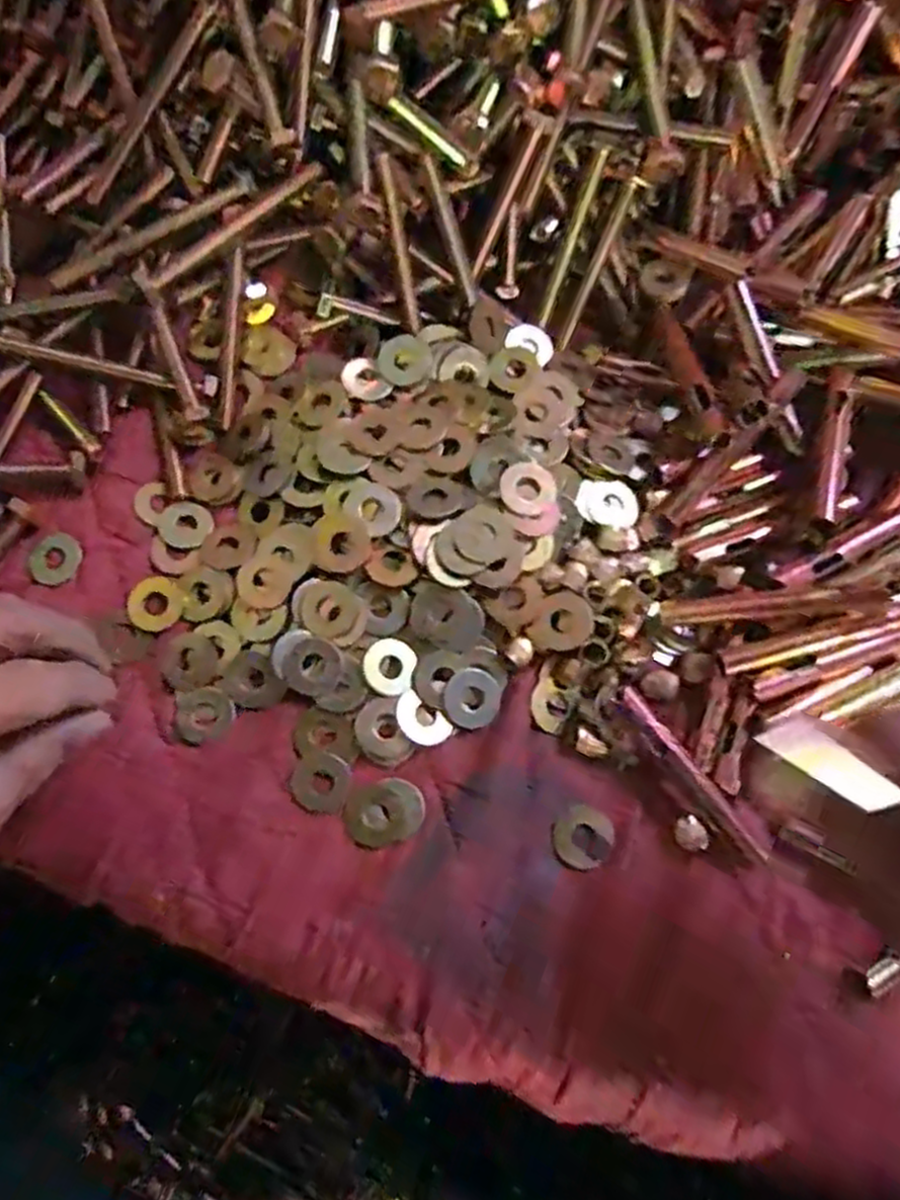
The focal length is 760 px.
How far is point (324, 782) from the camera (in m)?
0.314
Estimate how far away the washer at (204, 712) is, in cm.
32.5
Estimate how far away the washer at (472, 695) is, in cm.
32.4
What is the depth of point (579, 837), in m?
0.310
